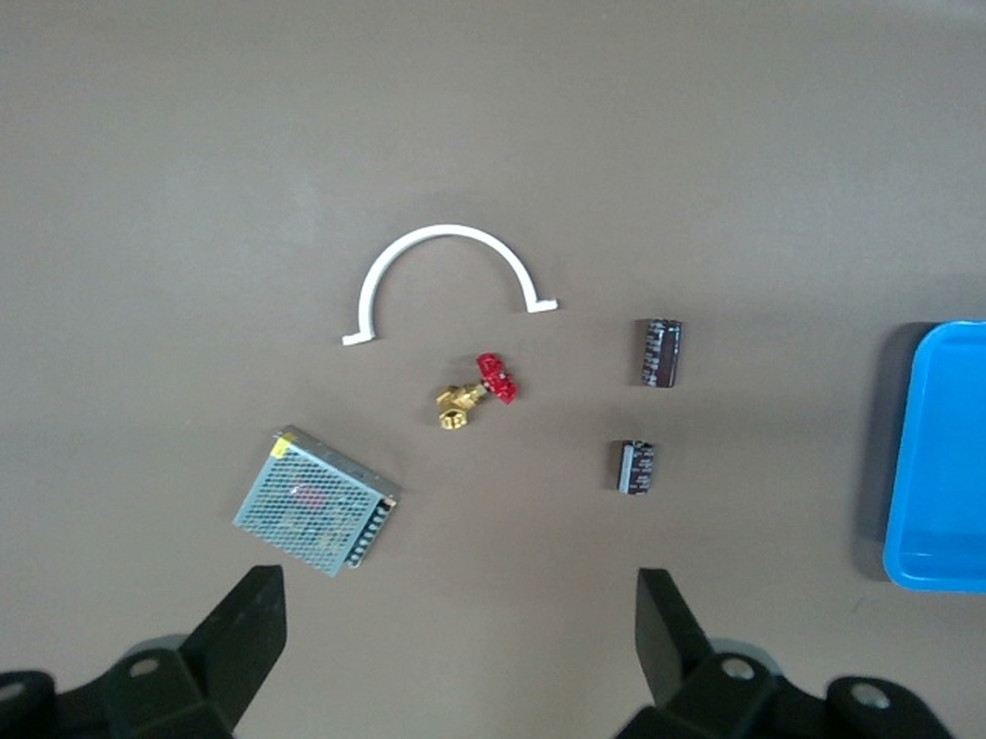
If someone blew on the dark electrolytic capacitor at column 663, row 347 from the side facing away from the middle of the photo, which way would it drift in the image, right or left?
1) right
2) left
2) left
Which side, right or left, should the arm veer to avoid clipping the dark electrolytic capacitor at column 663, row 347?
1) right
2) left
2) left
